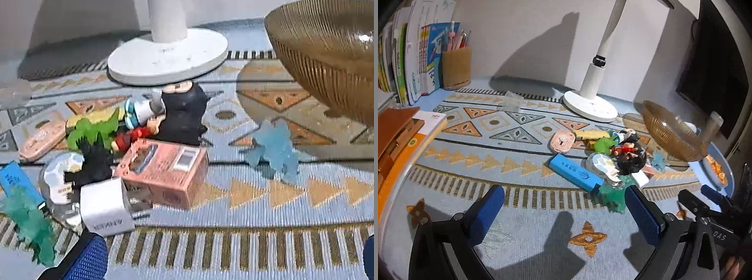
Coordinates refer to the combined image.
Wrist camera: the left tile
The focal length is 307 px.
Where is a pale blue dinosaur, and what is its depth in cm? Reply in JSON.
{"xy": [277, 151], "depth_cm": 21.9}
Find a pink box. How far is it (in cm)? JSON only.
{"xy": [163, 168], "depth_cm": 19.9}
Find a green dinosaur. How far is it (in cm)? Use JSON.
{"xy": [31, 224], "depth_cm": 14.6}
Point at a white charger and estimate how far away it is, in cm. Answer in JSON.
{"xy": [105, 207], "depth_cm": 16.5}
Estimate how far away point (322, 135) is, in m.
0.251
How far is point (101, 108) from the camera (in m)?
0.302
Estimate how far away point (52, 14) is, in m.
0.434
